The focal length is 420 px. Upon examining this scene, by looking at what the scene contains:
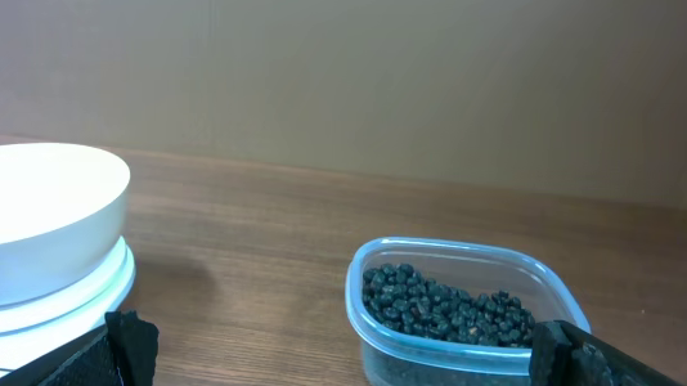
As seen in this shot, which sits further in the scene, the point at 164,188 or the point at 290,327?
the point at 164,188

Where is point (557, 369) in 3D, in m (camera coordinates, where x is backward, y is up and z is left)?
(-0.088, -0.037, -0.045)

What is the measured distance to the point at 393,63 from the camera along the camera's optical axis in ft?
1.825

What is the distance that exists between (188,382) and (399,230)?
0.283 meters

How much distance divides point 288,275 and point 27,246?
0.211 meters

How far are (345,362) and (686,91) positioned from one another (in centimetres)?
57.6

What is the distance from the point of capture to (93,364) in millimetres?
77

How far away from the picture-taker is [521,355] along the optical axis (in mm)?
245

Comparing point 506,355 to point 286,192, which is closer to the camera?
point 506,355

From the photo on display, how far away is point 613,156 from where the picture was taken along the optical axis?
0.598 metres

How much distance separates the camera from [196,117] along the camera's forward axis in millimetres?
608

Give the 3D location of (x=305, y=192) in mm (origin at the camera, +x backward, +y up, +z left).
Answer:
(-560, 1, 51)

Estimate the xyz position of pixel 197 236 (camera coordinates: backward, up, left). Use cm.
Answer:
(-44.8, -4.6, 15.7)

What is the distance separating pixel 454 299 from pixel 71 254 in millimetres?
281

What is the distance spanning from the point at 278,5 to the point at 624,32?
1.450 feet

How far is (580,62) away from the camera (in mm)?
541

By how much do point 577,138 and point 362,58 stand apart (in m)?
0.325

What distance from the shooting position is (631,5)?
507 mm

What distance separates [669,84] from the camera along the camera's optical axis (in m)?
0.547

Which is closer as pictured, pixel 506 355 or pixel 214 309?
pixel 506 355

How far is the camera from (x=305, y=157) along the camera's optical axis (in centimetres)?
62.7

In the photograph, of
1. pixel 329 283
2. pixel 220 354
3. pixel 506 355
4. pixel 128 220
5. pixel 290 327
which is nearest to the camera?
pixel 506 355

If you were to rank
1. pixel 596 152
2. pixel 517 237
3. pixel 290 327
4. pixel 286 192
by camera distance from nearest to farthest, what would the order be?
1. pixel 290 327
2. pixel 517 237
3. pixel 286 192
4. pixel 596 152
